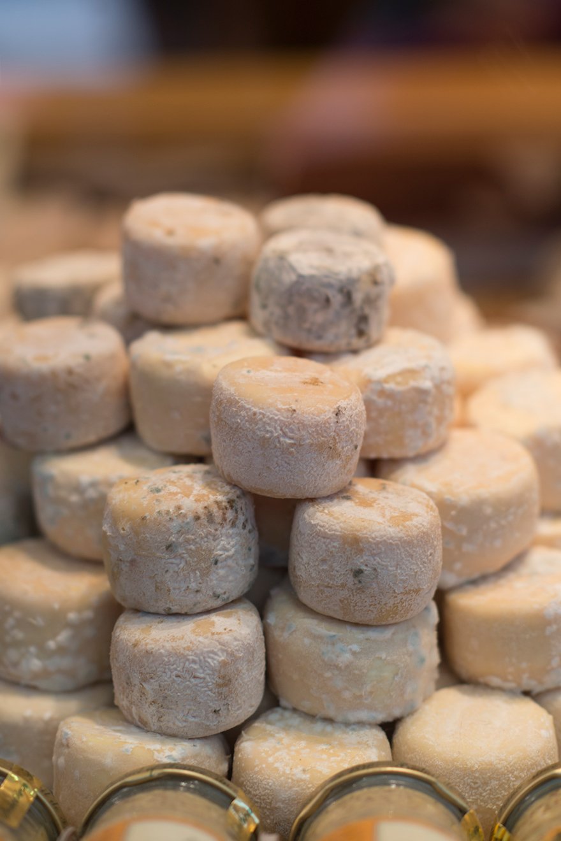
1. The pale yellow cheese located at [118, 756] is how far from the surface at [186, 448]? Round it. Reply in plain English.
The real-world distance between the surface at [186, 448] and the pale yellow cheese located at [118, 756] is approximately 5 inches.
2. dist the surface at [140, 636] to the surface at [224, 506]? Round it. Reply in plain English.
As the crow flies, the surface at [140, 636] to the surface at [224, 506] is 2 inches.
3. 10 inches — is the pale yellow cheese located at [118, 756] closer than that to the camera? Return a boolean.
False
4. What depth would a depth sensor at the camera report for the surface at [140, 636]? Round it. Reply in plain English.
The depth of the surface at [140, 636] is 19 inches.
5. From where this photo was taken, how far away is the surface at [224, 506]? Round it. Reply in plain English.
In camera coordinates, the surface at [224, 506] has a depth of 19 inches.
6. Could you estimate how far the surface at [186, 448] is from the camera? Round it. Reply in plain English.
From where the picture was taken, the surface at [186, 448] is about 21 inches away.
